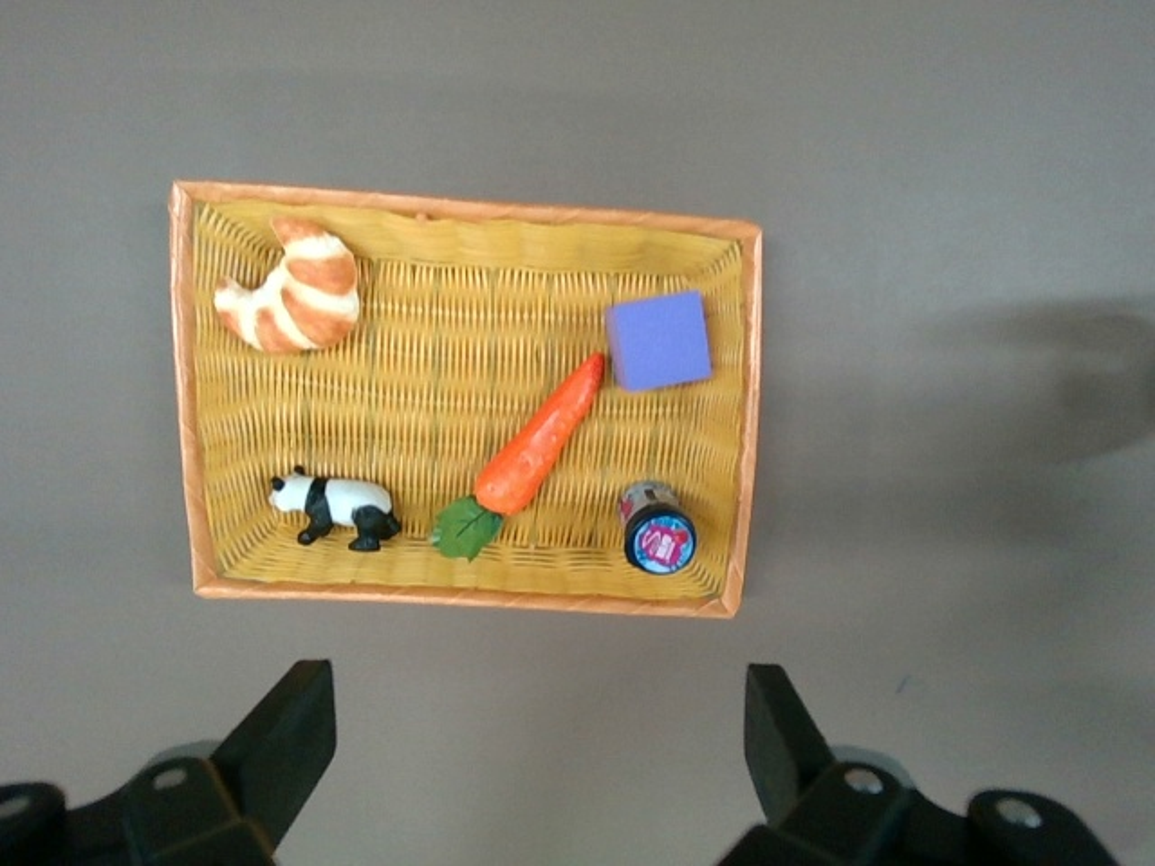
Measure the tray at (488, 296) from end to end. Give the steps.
Physical span ≈ 39.5 cm
Edge pixels: (177, 388), (756, 410)
Span in the image = sqrt((756 - 177)^2 + (410 - 388)^2) = 579 px
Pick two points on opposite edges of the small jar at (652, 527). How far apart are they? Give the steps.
Physical span ≈ 4.5 cm
Edge pixels: (625, 531), (691, 522)
Span in the image = sqrt((691 - 625)^2 + (531 - 522)^2) = 67 px
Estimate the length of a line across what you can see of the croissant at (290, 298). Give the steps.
Physical span ≈ 9.5 cm
Edge pixels: (251, 343), (340, 241)
Span in the image = sqrt((340 - 251)^2 + (343 - 241)^2) = 135 px
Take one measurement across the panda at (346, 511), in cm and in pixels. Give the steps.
Physical span ≈ 9.2 cm
Edge pixels: (268, 501), (395, 518)
Span in the image = sqrt((395 - 268)^2 + (518 - 501)^2) = 128 px
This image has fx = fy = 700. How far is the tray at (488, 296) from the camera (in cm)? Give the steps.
Depth = focal length * physical span / span in the image = 700 * 39.5 / 579 = 47.8 cm
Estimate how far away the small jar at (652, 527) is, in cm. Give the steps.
Depth = focal length * physical span / span in the image = 700 * 4.5 / 67 = 47.0 cm
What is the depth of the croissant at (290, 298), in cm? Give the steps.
Depth = focal length * physical span / span in the image = 700 * 9.5 / 135 = 49.3 cm
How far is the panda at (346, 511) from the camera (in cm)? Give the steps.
Depth = focal length * physical span / span in the image = 700 * 9.2 / 128 = 50.3 cm
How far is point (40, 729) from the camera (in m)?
0.567
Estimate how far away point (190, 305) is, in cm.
46.9
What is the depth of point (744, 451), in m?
0.491
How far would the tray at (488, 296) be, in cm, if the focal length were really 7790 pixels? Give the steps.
Depth = focal length * physical span / span in the image = 7790 * 39.5 / 579 = 531.4 cm
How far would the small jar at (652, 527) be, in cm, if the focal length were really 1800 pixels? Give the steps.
Depth = focal length * physical span / span in the image = 1800 * 4.5 / 67 = 120.9 cm
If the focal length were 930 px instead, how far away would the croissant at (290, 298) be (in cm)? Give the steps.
Depth = focal length * physical span / span in the image = 930 * 9.5 / 135 = 65.4 cm
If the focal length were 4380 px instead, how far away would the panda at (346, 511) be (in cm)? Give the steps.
Depth = focal length * physical span / span in the image = 4380 * 9.2 / 128 = 314.8 cm
